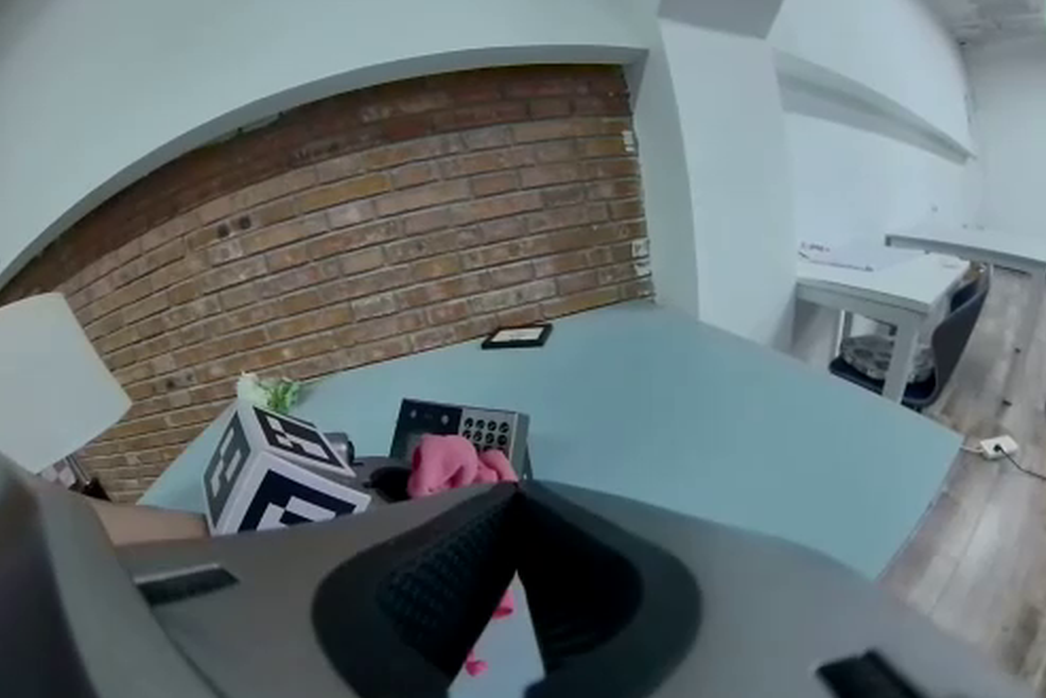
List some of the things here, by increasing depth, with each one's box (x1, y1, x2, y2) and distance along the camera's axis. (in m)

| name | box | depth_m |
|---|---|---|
| black and white marker cube | [204, 399, 369, 535] | 0.114 |
| pink cloth | [407, 435, 518, 677] | 0.206 |
| green plant | [267, 380, 306, 414] | 0.577 |
| black framed card | [482, 322, 554, 350] | 0.733 |

